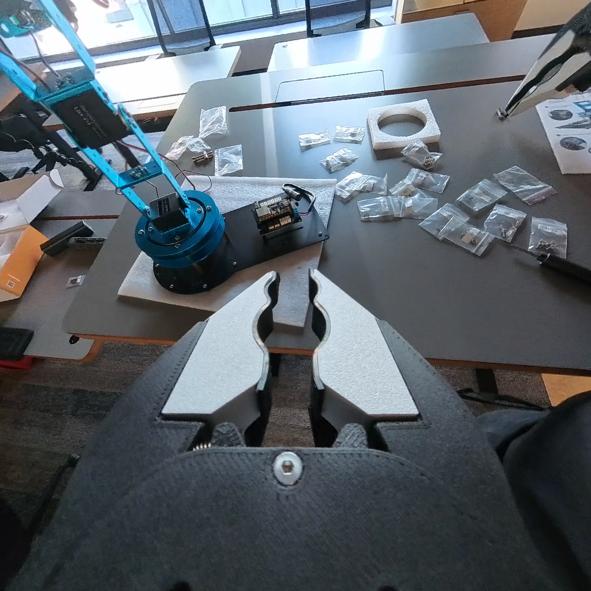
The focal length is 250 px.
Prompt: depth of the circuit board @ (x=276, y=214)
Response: The estimated depth of the circuit board @ (x=276, y=214) from the camera is 37.9 centimeters.

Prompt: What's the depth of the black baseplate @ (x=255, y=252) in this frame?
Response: The photo places the black baseplate @ (x=255, y=252) at a depth of 39.1 centimeters.

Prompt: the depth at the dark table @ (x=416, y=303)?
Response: The dark table @ (x=416, y=303) has a depth from the camera of 32.6 centimeters.

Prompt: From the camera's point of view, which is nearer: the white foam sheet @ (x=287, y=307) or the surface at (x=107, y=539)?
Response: Between the white foam sheet @ (x=287, y=307) and the surface at (x=107, y=539), the lens is nearest to the surface at (x=107, y=539).

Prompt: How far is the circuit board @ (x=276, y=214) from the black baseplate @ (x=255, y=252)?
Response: The circuit board @ (x=276, y=214) and the black baseplate @ (x=255, y=252) sit about 6.7 centimeters from each other.

